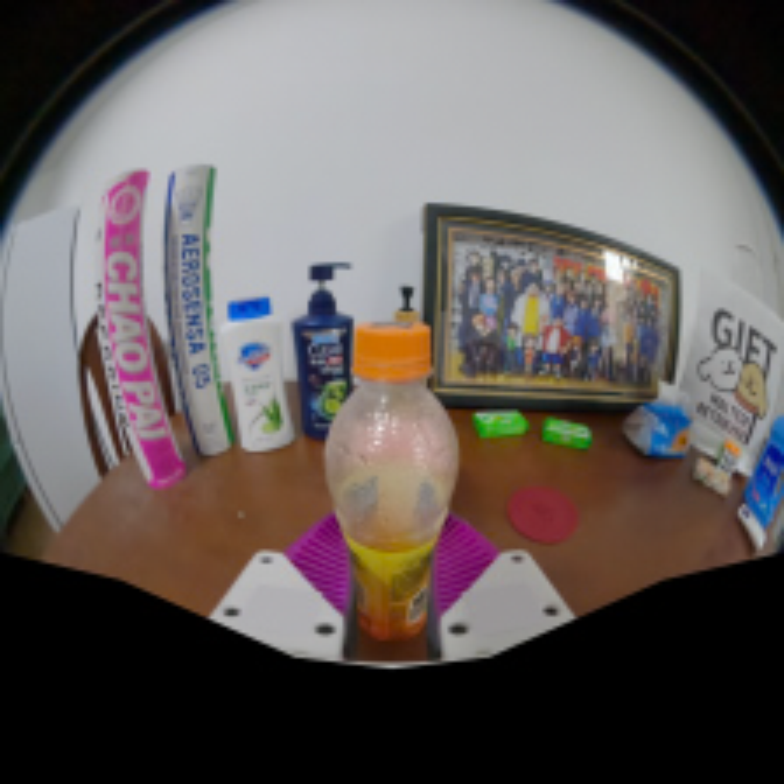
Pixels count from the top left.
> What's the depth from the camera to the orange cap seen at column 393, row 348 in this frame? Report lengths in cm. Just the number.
9
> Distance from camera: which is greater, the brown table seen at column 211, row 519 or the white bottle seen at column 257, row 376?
white bottle
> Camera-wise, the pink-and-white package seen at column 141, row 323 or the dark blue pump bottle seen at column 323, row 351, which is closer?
pink-and-white package
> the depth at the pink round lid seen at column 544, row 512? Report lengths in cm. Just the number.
30
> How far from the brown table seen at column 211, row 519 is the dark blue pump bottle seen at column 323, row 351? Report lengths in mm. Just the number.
248
